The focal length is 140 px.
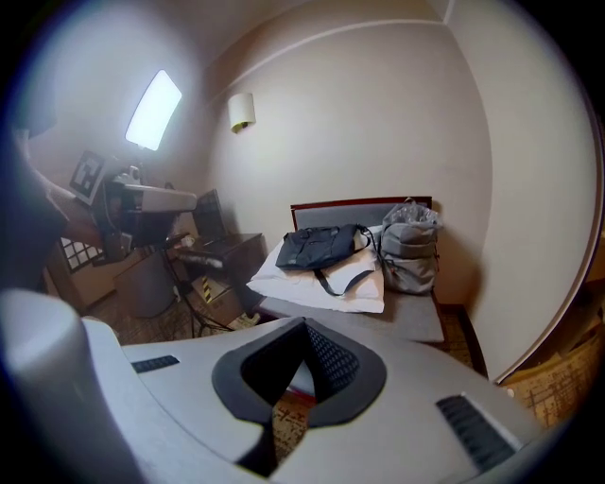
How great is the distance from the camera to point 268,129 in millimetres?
870

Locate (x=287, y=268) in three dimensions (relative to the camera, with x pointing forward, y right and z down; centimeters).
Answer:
(78.1, -8.3, 12.5)

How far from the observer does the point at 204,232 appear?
1417mm

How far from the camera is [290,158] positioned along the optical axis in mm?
896

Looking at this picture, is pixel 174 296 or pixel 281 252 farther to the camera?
pixel 174 296

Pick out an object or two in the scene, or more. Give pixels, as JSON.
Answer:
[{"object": "rectangular white light panel", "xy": [154, 112]}]

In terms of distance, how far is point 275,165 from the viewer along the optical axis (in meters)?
0.967

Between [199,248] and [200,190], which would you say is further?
[200,190]

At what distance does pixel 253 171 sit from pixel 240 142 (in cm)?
30.9

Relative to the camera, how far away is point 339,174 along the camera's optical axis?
804 mm

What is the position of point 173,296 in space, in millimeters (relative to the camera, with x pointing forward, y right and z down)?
(1495, -1756, 679)

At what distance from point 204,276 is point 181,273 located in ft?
3.658

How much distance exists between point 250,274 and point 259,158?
3.260ft

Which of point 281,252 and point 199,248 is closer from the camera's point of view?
point 281,252

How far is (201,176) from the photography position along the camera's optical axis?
1.424m

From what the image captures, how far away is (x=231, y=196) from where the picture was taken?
51.58 inches

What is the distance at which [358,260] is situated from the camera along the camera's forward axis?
2.074ft

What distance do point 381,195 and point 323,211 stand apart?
36.6cm
